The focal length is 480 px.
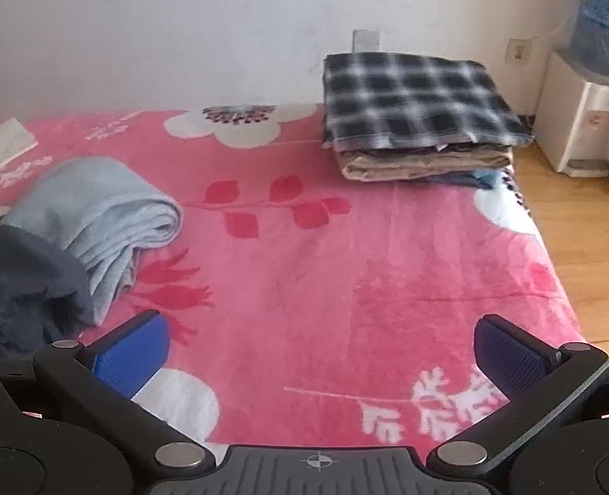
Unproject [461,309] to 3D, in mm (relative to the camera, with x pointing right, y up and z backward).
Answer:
(154, -63, -453)

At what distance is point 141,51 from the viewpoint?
4.321 ft

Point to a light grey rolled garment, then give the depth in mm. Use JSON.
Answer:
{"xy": [104, 213], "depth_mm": 473}

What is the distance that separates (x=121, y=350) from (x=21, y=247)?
1.145 feet

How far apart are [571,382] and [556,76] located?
143.4cm

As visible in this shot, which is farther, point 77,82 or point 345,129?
point 77,82

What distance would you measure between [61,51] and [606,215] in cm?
174.4

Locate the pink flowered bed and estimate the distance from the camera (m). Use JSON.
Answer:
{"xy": [320, 257], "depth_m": 0.513}

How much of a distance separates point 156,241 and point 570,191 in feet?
4.00

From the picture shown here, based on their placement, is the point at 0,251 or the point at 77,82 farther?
the point at 77,82

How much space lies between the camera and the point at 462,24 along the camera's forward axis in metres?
1.21

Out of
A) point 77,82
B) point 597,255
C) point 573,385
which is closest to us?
point 573,385

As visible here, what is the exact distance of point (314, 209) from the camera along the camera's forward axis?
56.5cm

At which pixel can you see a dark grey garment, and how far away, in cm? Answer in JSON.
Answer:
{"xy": [8, 289], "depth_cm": 36.4}

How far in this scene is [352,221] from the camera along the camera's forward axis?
547 mm

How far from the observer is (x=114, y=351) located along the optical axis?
10.9 cm

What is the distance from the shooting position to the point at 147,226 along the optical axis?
0.50 metres

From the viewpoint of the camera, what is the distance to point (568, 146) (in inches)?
49.03

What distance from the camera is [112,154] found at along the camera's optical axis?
65.6 cm

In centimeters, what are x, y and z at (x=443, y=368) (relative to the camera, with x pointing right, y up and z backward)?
(12.4, -11.0, -40.9)
